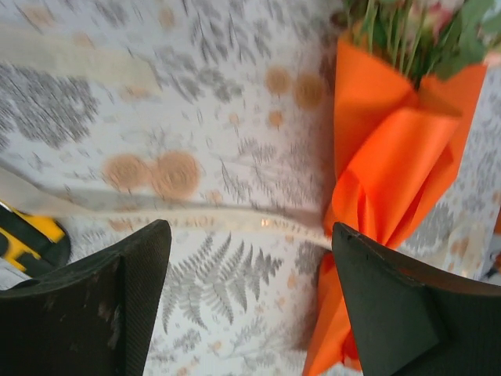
How far does the orange paper at (401, 137) sit to either side of the jaws? (in cm)
=> right 15.2cm
How much distance separates the camera from the orange paper at (401, 137)? (in cm)
=> 30.7cm
